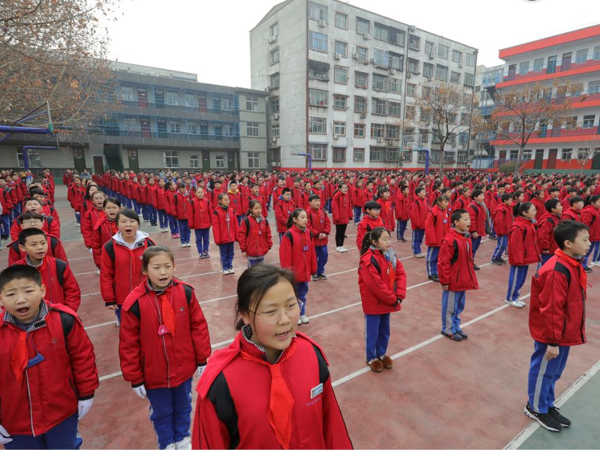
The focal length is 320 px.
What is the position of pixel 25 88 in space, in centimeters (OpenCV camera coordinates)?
(-1365, -678, 1632)

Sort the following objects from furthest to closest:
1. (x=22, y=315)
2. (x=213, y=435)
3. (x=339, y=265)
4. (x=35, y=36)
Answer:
(x=35, y=36), (x=339, y=265), (x=22, y=315), (x=213, y=435)

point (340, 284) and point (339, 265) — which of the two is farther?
point (339, 265)

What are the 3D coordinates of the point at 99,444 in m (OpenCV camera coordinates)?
(-1.81, 1.99, 2.95)

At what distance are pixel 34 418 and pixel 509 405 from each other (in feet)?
13.8

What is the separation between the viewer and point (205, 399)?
4.44 feet

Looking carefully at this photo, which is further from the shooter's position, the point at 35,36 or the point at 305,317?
the point at 35,36

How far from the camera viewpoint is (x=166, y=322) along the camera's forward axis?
2.63m

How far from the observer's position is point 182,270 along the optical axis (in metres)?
7.71

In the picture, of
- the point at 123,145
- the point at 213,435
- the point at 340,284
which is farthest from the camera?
the point at 123,145

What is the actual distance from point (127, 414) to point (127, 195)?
15.0 m

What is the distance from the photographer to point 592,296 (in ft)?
19.7

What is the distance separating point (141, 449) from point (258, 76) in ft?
137

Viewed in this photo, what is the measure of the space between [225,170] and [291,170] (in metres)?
7.86

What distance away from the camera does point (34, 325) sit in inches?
88.4

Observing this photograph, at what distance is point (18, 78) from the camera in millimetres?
15547

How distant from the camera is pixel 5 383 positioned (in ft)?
7.18

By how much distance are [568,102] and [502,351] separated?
30.1m

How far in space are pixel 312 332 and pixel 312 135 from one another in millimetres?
29395

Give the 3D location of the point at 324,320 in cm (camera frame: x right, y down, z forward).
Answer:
(42, 157, 525)

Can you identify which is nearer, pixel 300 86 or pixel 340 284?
pixel 340 284

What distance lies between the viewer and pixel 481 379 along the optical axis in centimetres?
371

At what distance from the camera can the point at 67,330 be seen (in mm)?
2351
